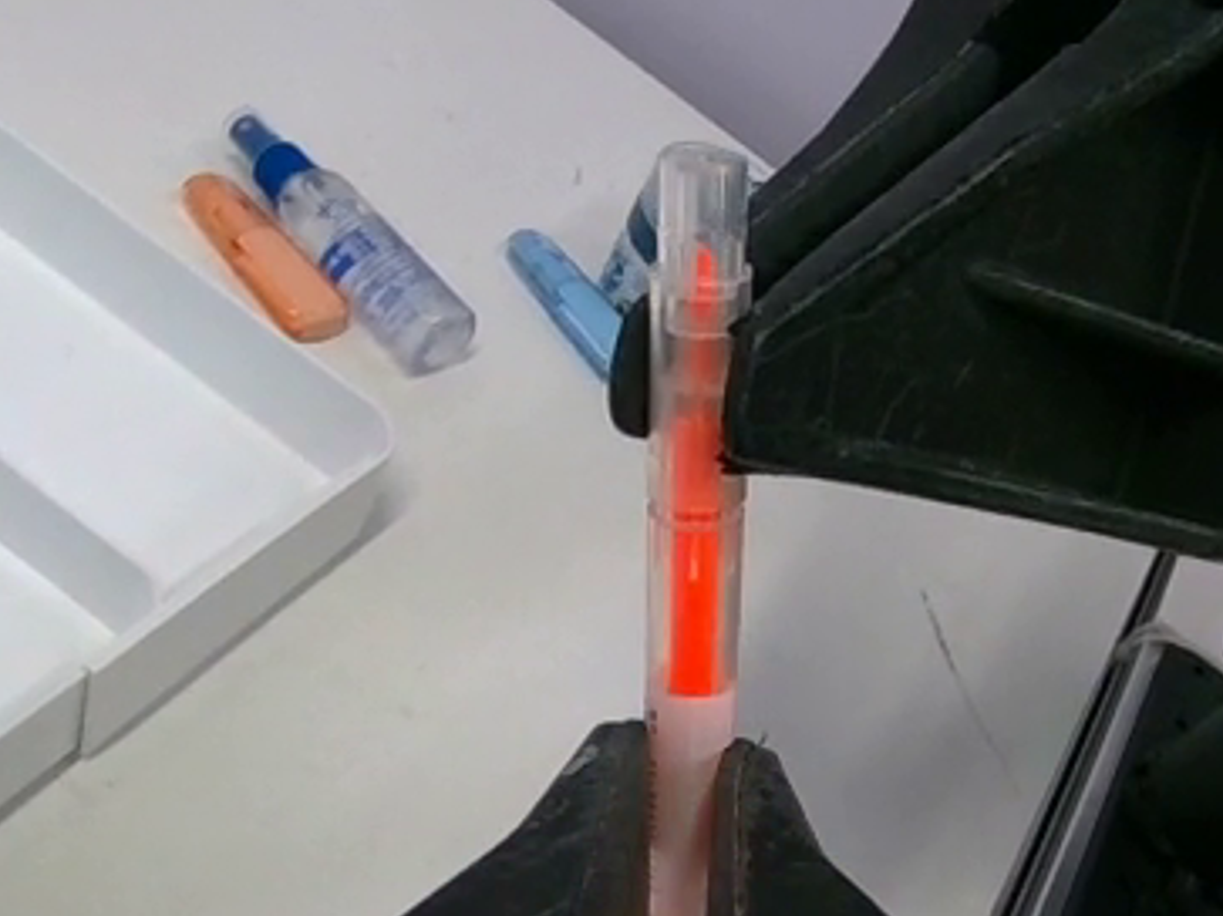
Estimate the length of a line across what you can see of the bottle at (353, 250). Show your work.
True size ≈ 13.3 cm
Opposite edges: (232, 122), (459, 361)
Size in pixels = √((459 − 232)² + (361 − 122)²) = 330 px
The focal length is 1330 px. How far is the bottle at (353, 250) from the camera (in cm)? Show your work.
Depth = focal length × true size / size in pixels = 1330 × 13.3 / 330 = 53.6 cm
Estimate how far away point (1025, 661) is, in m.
0.558
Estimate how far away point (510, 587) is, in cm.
45.9
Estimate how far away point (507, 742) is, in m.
0.420
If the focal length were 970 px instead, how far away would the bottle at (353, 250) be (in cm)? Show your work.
Depth = focal length × true size / size in pixels = 970 × 13.3 / 330 = 39.1 cm
